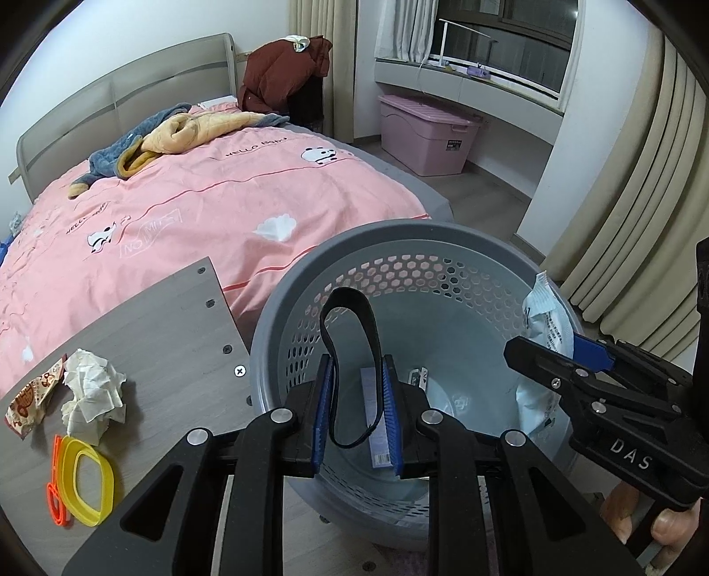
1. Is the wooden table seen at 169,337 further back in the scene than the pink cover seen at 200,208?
No
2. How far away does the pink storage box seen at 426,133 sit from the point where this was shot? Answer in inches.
55.1
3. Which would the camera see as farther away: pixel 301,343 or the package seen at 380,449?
package seen at 380,449
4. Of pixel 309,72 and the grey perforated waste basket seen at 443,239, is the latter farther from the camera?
No
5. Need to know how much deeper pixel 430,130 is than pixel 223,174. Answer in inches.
34.6
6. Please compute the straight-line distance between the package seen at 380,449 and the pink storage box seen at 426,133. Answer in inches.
66.2
